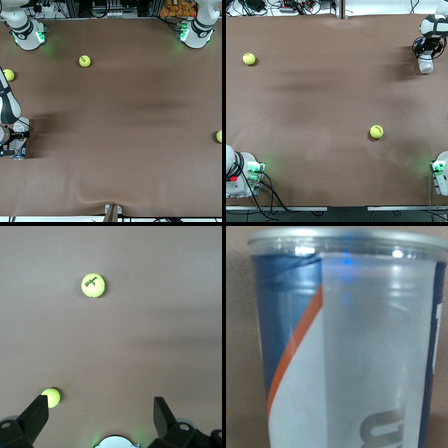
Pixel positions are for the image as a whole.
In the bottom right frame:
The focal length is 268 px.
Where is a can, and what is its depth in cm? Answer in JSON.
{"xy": [348, 372], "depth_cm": 9.5}
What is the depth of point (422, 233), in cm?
13.4
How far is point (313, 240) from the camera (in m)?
0.084
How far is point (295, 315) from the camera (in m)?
0.091
